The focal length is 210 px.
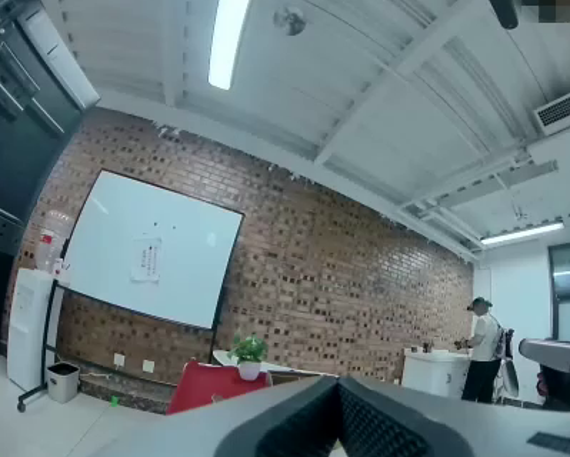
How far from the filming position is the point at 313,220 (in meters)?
2.89

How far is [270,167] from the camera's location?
2920 mm

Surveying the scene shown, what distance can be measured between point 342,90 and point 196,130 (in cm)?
180.8

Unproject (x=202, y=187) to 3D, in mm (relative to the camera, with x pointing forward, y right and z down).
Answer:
(2561, -960, -480)

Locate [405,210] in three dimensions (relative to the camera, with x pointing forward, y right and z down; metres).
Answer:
(3.559, 2.141, -0.387)

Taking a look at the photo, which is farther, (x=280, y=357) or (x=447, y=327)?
(x=447, y=327)

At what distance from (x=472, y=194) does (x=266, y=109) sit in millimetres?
3403

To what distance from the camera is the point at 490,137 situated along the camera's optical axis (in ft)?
6.31

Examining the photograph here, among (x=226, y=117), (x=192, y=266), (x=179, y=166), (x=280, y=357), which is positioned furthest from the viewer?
(x=226, y=117)

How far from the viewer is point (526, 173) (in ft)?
6.37

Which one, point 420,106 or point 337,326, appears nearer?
point 420,106

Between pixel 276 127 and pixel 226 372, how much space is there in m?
3.04

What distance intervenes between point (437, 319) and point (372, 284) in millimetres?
1829

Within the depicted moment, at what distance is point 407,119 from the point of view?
2.28 m

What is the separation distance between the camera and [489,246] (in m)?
3.65

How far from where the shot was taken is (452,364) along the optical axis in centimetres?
224.7

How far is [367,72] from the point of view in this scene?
1.98 metres

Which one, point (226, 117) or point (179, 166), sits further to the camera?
point (226, 117)

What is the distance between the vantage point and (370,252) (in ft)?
10.02

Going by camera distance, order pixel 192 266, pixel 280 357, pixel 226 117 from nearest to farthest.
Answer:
pixel 192 266 < pixel 280 357 < pixel 226 117

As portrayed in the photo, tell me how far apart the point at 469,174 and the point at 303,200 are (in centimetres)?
230.7

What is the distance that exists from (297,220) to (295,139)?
4.328ft

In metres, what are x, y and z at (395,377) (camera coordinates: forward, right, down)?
(2.569, 1.643, 2.326)
